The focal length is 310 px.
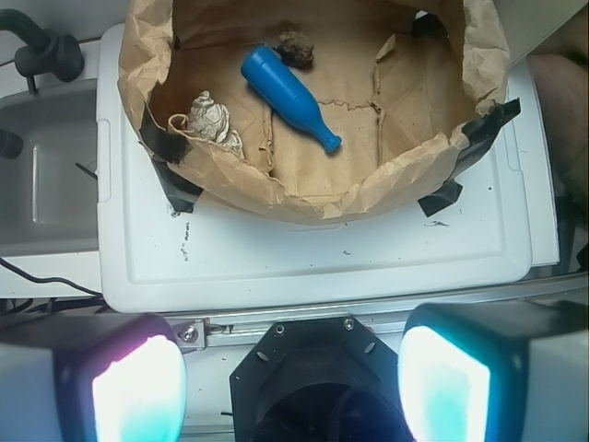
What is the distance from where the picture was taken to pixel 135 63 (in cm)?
17.7

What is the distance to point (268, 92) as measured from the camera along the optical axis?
0.264 metres

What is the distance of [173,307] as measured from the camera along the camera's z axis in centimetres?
27.5

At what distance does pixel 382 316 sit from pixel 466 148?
162 mm

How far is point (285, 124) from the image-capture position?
285 mm

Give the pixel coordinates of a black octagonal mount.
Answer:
[314, 378]

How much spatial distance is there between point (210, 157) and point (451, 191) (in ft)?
0.690

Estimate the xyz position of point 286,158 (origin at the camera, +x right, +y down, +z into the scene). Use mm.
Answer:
(5, -62, 283)

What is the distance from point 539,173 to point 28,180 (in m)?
0.510

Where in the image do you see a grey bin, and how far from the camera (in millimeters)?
(46, 175), 292 millimeters

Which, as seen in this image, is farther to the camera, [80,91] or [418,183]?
[80,91]

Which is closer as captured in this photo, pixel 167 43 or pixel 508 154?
pixel 167 43

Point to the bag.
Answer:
(304, 198)

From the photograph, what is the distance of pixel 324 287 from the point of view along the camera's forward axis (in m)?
0.273

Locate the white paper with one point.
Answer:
[210, 120]

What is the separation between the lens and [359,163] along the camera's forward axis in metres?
0.282

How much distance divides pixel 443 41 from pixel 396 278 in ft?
0.723

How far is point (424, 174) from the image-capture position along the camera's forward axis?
0.168 m

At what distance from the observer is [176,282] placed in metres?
0.277

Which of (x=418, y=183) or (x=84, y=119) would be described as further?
(x=84, y=119)

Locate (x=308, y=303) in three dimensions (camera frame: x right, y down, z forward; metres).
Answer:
(0.025, 0.070, 0.273)
